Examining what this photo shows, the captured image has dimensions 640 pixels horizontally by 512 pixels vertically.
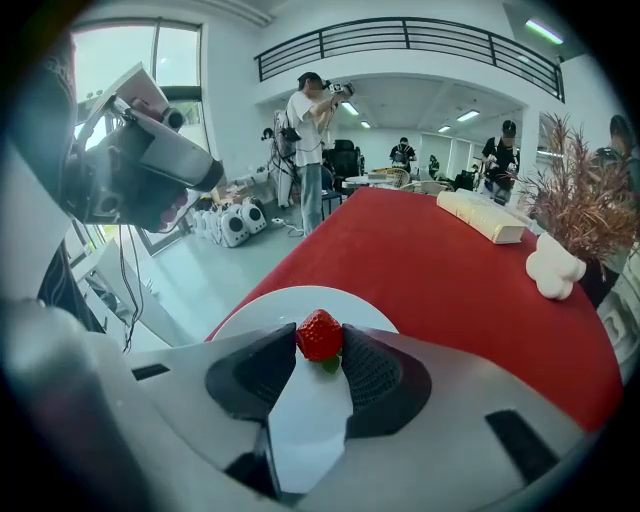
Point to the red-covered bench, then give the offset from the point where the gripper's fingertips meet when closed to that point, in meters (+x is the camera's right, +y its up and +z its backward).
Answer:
[440,260], offset (0.184, 0.042, -0.080)

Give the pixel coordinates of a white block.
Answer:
(481, 217)

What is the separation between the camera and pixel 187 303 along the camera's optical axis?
109.1 centimetres

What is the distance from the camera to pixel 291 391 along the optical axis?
0.090m

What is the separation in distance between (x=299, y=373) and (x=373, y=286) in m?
0.114

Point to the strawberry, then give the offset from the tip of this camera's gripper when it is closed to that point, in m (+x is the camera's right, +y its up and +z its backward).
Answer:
(318, 334), offset (0.006, -0.002, 0.012)

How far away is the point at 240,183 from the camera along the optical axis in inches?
96.33

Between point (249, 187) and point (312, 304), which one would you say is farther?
point (249, 187)

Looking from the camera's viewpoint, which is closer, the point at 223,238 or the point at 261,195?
the point at 223,238

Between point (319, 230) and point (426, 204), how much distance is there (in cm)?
36.1

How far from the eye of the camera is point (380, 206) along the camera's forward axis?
38.0 centimetres

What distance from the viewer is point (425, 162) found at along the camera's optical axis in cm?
405.5

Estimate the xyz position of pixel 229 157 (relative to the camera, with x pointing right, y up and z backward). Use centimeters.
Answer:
(-181.0, 191.7, -247.0)

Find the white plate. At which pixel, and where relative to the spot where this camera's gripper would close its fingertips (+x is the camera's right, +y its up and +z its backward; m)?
[255, 307], offset (-0.054, 0.001, -0.026)

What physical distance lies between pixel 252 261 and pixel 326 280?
1569 millimetres

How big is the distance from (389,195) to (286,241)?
1549 millimetres

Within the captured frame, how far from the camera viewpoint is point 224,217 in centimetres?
161.9

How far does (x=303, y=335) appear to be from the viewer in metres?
0.095

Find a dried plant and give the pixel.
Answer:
(579, 190)

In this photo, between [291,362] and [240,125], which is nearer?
[291,362]

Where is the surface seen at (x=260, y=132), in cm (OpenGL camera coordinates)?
(-135.9, 276.9, -279.7)

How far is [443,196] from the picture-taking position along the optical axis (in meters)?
0.352
